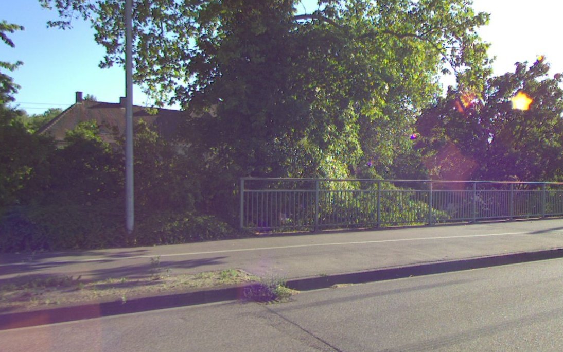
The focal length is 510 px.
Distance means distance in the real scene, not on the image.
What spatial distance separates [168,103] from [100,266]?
7739 mm

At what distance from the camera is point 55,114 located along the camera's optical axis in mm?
57725

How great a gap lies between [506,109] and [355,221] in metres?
23.0

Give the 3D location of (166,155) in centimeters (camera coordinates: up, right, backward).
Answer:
(53, -310, -1423)

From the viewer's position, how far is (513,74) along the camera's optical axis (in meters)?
32.2

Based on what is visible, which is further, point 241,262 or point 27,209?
point 27,209

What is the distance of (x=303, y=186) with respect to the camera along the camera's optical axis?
565 inches

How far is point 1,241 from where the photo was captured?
9.45 m

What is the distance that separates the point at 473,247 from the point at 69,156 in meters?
9.13

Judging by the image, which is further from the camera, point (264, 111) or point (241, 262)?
point (264, 111)

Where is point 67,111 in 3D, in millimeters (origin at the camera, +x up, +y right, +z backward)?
(6465, -22152, -55190)

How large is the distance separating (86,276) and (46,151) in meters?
5.25

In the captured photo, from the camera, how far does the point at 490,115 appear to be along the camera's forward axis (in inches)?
1182

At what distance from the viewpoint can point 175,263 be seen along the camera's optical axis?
331 inches

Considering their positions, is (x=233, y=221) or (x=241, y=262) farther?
(x=233, y=221)

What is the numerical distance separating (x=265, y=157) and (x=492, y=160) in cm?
2271

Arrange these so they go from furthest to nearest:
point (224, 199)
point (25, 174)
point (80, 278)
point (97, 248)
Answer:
point (224, 199), point (25, 174), point (97, 248), point (80, 278)

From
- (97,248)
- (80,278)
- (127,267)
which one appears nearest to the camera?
(80,278)

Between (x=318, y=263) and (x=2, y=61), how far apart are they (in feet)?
39.3

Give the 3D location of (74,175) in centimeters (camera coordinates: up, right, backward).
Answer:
(0, -461, -1183)

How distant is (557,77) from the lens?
3025cm

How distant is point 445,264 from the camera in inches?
352

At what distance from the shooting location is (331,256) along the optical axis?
906cm
